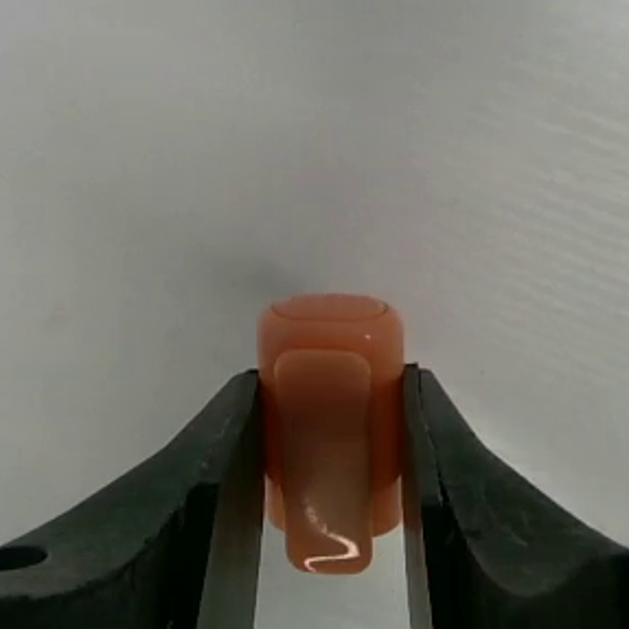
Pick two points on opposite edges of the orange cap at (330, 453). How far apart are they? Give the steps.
Physical size ≈ 4.5 cm
Edges: (330, 294), (330, 570)
Apparent size = 570 − 294 = 276 px
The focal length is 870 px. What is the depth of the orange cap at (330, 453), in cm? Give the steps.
Distance from the camera = focal length × physical size ÷ apparent size = 870 × 4.5 ÷ 276 = 14.2 cm
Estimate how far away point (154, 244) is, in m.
0.204
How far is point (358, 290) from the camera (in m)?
0.200
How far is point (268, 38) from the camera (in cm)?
19.2
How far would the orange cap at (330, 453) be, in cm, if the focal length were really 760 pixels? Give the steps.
Distance from the camera = focal length × physical size ÷ apparent size = 760 × 4.5 ÷ 276 = 12.4 cm
